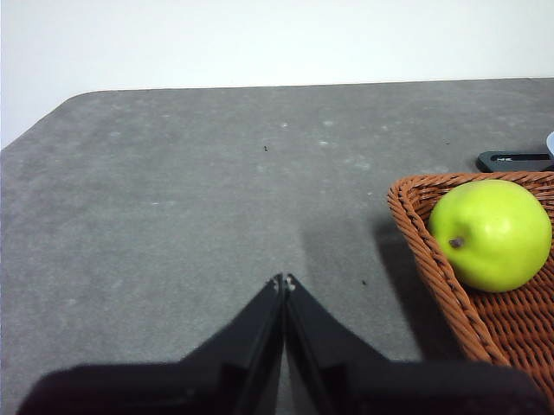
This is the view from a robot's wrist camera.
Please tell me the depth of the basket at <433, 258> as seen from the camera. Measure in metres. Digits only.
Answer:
0.222
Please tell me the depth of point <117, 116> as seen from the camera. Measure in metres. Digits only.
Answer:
0.612
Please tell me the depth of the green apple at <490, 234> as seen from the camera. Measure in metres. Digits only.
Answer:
0.229
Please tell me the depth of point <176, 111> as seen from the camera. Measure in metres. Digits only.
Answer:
0.631
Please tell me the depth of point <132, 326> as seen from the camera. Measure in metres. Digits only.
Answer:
0.266
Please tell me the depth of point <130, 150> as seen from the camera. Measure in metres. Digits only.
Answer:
0.506
